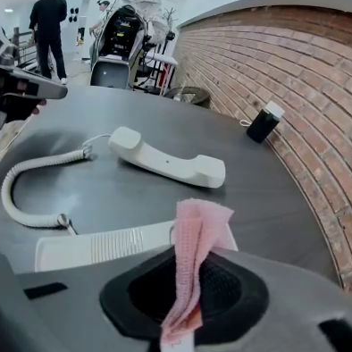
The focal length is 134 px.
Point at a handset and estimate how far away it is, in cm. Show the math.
Position in the image: (165, 159)
Edge pixels: (109, 139), (224, 179)
Apparent size = sqrt((224 - 109)**2 + (179 - 139)**2) = 122 px
Real size ~ 19.4 cm
Depth = focal length * real size / apparent size = 134 * 19.4 / 122 = 21.3 cm
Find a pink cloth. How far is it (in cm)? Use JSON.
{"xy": [192, 243], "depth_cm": 8.4}
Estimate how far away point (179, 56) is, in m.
2.199
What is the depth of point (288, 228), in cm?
26.7
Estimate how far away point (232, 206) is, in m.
0.247
